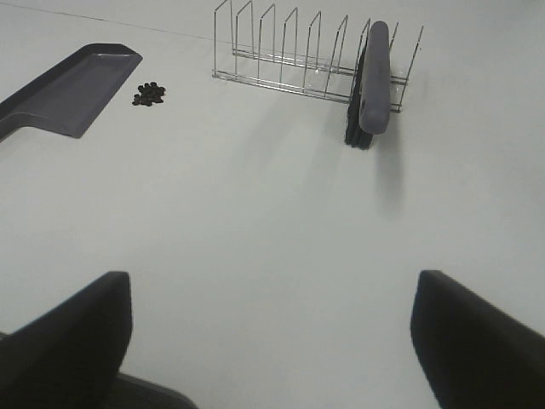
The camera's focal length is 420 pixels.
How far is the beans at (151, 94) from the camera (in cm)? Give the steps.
Real size ≈ 4.0 cm
Opposite edges: (136, 93), (164, 95)
Apparent size = √((164 − 136)² + (95 − 93)²) = 28 px
Depth = focal length × real size ÷ apparent size = 420 × 4.0 ÷ 28 = 60.0 cm
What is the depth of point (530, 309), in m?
0.410
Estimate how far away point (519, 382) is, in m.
0.075
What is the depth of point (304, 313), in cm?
39.7
